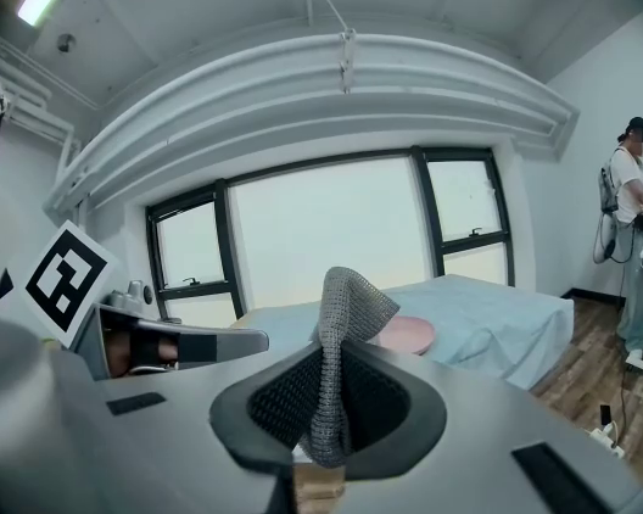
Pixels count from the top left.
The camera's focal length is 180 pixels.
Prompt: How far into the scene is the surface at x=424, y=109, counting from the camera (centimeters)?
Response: roughly 108.4 cm

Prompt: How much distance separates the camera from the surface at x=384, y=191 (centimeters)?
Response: roughly 148.2 cm

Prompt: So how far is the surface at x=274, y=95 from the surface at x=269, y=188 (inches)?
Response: roughly 29.7 in

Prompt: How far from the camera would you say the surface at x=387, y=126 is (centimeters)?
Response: roughly 110.7 cm

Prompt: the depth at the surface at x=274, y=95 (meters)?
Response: roughly 0.873 m

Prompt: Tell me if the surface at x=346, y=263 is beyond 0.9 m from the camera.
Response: yes

